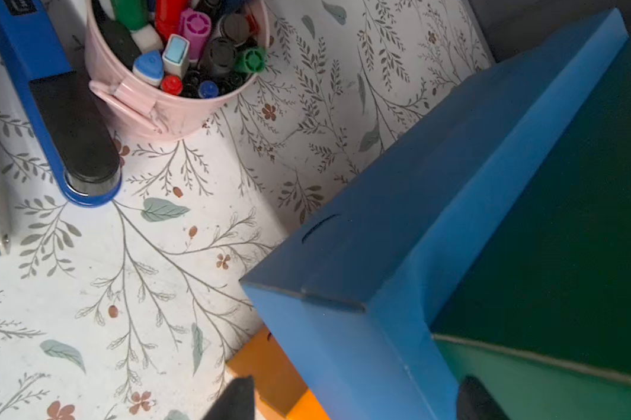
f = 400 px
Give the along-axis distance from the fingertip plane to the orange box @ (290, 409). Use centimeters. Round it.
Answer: 8 cm
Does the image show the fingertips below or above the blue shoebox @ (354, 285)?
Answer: Below
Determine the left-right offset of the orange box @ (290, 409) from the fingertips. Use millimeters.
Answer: 33 mm to the left
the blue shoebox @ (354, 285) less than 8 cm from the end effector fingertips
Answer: Yes
